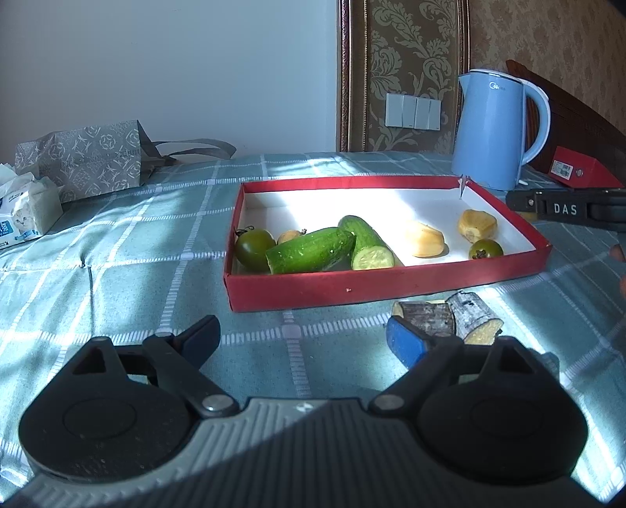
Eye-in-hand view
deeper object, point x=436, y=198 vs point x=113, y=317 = point x=436, y=198
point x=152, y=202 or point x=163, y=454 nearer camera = point x=163, y=454
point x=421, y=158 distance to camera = 588 mm
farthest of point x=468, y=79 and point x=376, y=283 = point x=468, y=79
